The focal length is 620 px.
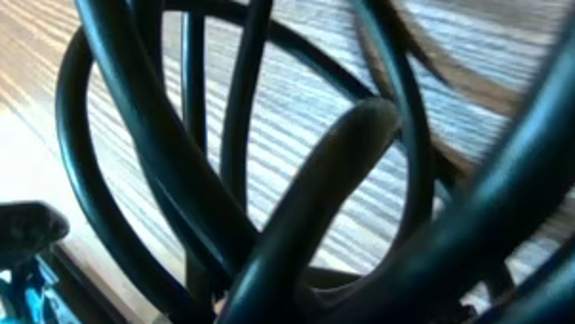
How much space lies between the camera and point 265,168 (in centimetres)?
20.9

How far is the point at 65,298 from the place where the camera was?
0.448 m

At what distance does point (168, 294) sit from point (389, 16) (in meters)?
0.082

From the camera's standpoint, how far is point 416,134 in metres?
0.143

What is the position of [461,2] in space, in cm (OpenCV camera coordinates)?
(3.4, -3.2, 13.0)

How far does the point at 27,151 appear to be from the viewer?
456mm

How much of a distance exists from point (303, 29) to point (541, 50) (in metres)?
0.064

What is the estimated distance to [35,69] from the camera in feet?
1.172

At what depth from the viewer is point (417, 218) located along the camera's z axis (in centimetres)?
14.6

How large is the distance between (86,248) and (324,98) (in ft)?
1.025

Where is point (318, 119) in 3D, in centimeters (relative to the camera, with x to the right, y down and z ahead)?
(0.8, -1.2, 17.8)

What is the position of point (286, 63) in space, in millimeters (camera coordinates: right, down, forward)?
(-1, -28, 179)

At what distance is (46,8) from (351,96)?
208 mm

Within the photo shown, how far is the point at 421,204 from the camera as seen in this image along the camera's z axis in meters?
0.146

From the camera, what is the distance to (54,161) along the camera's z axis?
0.407 metres

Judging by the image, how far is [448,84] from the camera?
14.0cm

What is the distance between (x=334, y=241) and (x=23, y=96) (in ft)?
0.960
